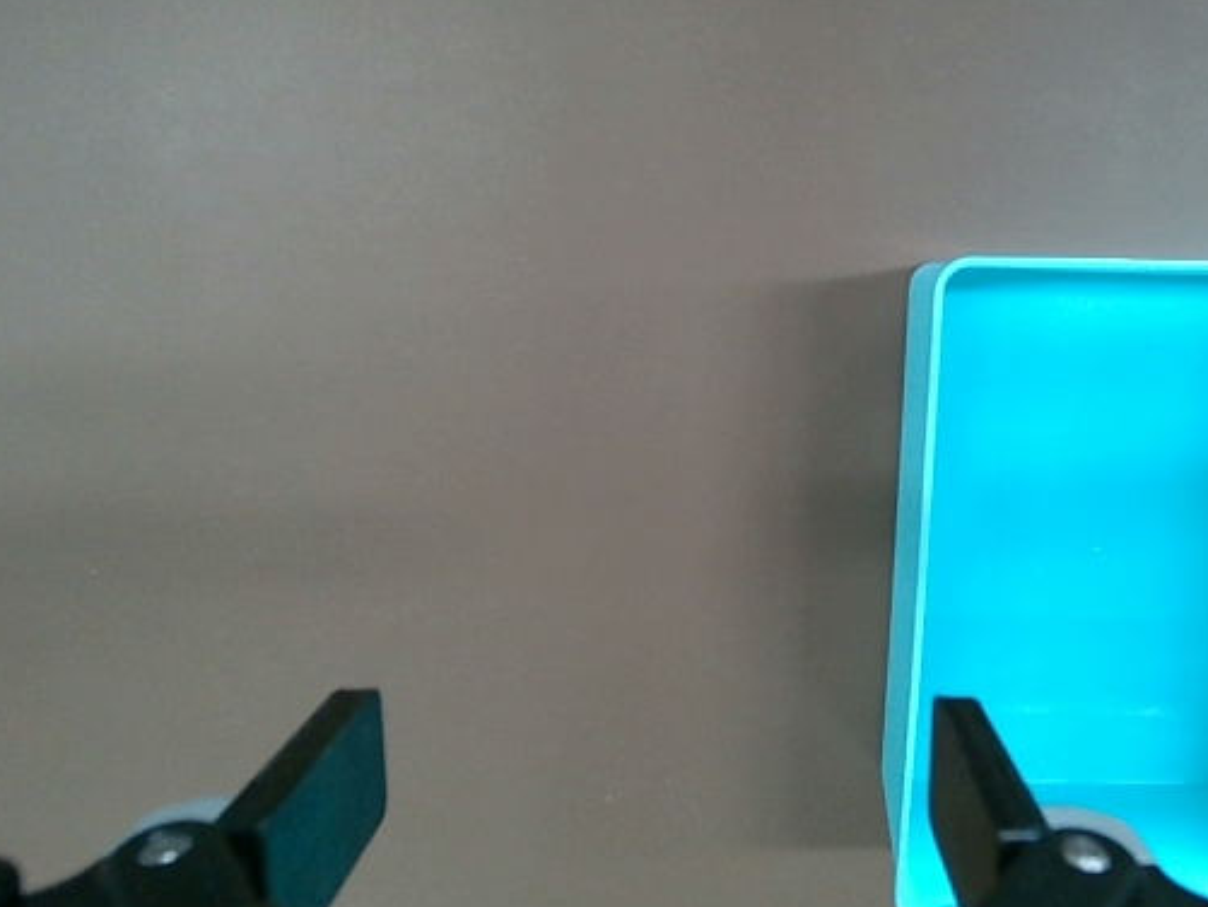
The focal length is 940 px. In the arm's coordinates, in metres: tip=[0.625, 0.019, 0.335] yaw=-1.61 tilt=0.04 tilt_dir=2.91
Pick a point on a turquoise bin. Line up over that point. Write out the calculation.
Turquoise bin: pixel (1185, 488)
Going straight down, the gripper lands at: (705, 389)
Offset right in the picture: about 0.261 m
Offset up in the picture: about -0.058 m
Picture right, in the arm's axes = (cos(yaw), sin(yaw)) = (cos(-1.61), sin(-1.61)) = (-0.039, -0.999)
Picture up, in the arm's axes = (-sin(yaw), cos(yaw)) = (0.999, -0.039)
Move = offset right * picture right + offset up * picture up = 0.261 * (-0.039, -0.999) + (-0.058) * (0.999, -0.039) = (-0.068, -0.258) m
Target = tip + move = (0.625, 0.019) + (-0.068, -0.258) = (0.557, -0.239) m
Distance to move = sqrt((-0.068)^2 + (-0.258)^2) = 0.267 m
Lined up already (within 0.02 m)? 0.267 >= 0.02, so no
